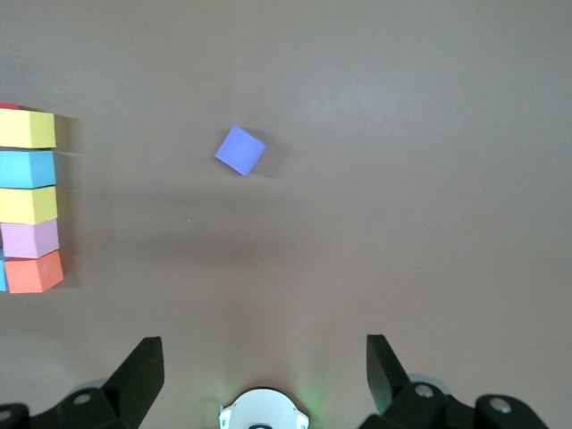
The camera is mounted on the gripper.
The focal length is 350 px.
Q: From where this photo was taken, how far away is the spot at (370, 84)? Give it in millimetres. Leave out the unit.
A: 591
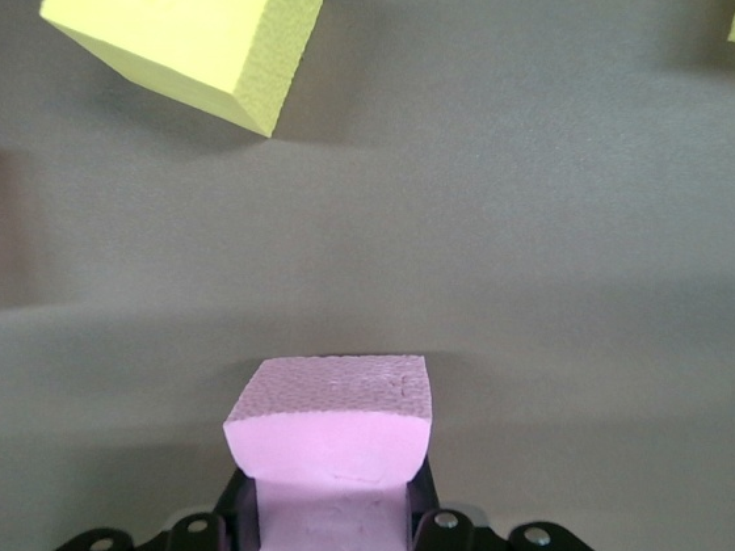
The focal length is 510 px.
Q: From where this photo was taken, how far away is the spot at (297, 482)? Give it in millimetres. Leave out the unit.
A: 131
